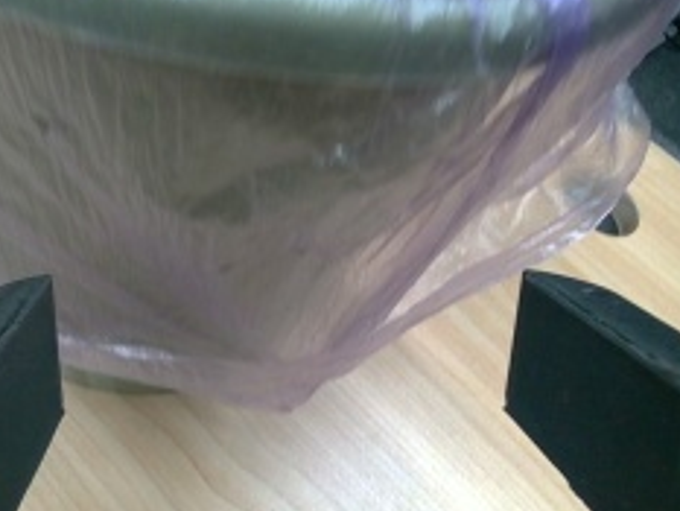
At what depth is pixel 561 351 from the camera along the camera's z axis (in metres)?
0.093

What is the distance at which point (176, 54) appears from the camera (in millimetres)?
84

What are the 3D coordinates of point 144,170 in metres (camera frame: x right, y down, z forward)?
(-0.034, -0.015, 0.107)

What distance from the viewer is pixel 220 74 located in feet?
0.284

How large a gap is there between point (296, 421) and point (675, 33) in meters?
1.985

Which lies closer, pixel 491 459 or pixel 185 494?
pixel 185 494

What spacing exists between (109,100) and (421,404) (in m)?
0.226

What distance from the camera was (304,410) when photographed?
0.268m

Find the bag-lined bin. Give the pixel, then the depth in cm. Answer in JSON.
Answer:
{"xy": [226, 156], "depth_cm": 10.3}

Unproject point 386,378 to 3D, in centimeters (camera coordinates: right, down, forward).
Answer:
(2.0, 5.5, 29.0)

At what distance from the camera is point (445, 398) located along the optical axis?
295 millimetres

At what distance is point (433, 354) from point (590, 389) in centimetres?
22.0

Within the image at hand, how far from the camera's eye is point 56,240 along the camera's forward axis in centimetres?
13.2

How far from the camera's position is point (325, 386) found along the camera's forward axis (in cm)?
27.7

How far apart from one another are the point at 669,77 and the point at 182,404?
187.3 centimetres

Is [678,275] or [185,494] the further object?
[678,275]

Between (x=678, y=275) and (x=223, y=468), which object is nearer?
(x=223, y=468)

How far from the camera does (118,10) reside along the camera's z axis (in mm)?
80
